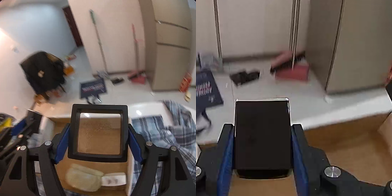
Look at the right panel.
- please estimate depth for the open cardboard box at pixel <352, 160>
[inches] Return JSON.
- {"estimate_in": 9.1}
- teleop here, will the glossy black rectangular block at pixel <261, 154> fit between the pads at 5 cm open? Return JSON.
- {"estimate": true}
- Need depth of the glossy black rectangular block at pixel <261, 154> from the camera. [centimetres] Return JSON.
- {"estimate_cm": 10.3}
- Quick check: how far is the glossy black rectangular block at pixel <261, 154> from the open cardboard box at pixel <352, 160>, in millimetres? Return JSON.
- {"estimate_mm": 178}
